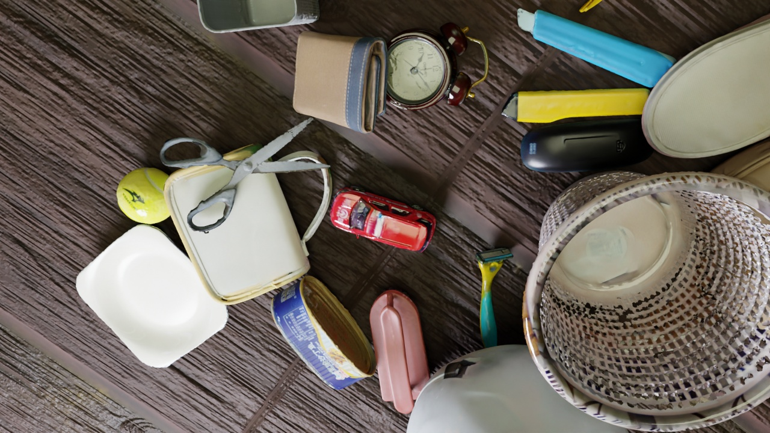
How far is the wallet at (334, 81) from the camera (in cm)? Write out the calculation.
Opposite edges: (355, 36), (355, 131)
Physical size across the line of sight ≈ 9.5 cm
Size in the image = 131 - 36 = 95 px
Focal length ≈ 550 px
Depth = focal length · physical size / size in the image = 550 · 9.5 / 95 = 55.0 cm
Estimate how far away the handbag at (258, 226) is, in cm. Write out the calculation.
Opposite edges: (163, 196), (331, 196)
Physical size across the line of sight ≈ 19.4 cm
Size in the image = 331 - 163 = 168 px
Depth = focal length · physical size / size in the image = 550 · 19.4 / 168 = 63.5 cm
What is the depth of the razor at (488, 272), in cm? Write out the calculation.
Opposite edges: (491, 249), (495, 346)
Physical size across the line of sight ≈ 11.3 cm
Size in the image = √((495 - 491)² + (346 - 249)²) = 97 px
Depth = focal length · physical size / size in the image = 550 · 11.3 / 97 = 64.1 cm
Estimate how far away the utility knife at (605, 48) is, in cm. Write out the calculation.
Opposite edges: (517, 15), (665, 74)
Physical size across the line of sight ≈ 15.8 cm
Size in the image = √((665 - 517)² + (74 - 15)²) = 159 px
Depth = focal length · physical size / size in the image = 550 · 15.8 / 159 = 54.7 cm
